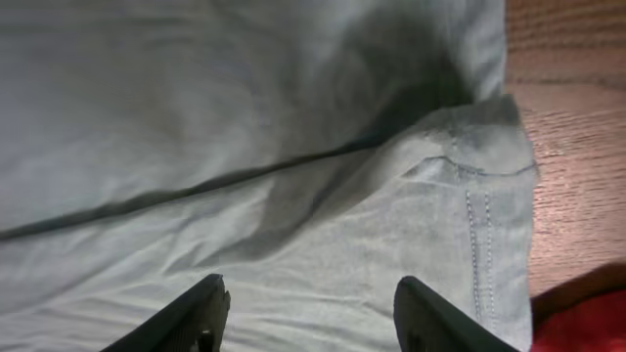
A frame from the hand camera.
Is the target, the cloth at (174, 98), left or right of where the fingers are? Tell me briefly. Measured against the claw, the cloth at (174, 98) lies left.
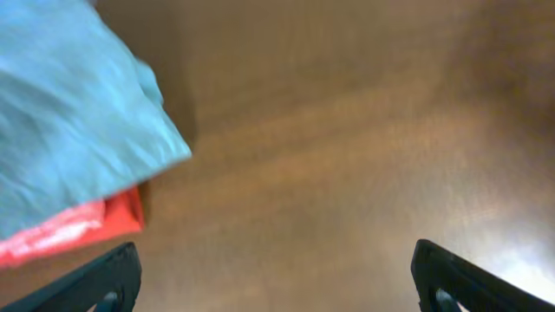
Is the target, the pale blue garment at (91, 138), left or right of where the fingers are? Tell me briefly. Measured against the claw, the pale blue garment at (91, 138) lies left.
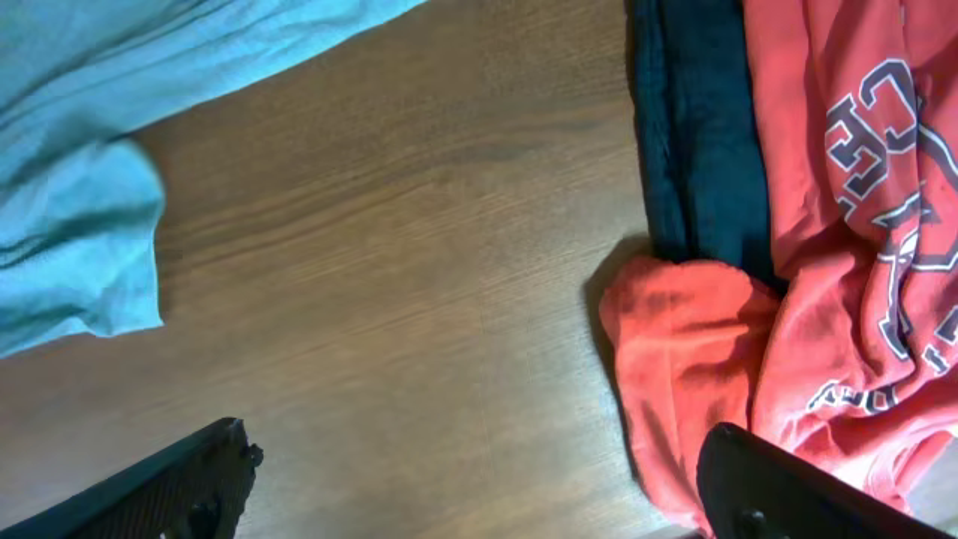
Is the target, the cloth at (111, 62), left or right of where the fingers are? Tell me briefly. Measured against the claw, the cloth at (111, 62) lies left.
